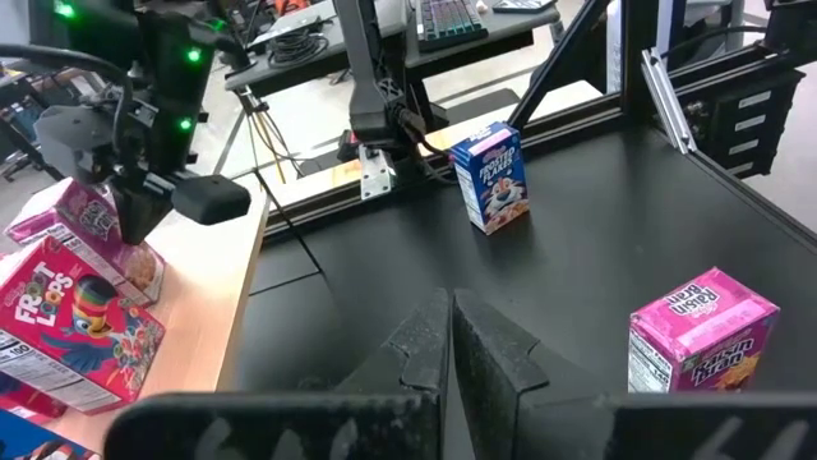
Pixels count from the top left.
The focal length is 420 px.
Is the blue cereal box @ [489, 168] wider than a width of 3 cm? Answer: Yes.
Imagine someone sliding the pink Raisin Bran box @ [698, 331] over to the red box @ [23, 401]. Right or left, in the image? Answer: Left.
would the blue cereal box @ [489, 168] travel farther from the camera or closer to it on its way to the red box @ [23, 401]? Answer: Closer.
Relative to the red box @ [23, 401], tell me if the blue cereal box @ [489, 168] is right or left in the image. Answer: Right.
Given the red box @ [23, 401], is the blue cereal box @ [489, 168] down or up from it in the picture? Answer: Up.
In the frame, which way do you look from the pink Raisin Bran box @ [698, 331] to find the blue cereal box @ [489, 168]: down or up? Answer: Up.
